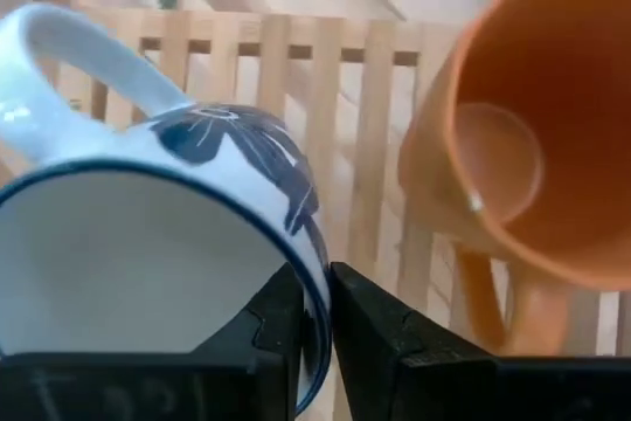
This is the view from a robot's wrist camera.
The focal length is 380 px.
Getting the TCP in line with the orange mug @ (x=539, y=139) takes 11.5 centimeters to the right and 2.6 centimeters up.
The approach-axis offset between the TCP and the orange mug @ (x=539, y=139) is 8.7 centimeters.
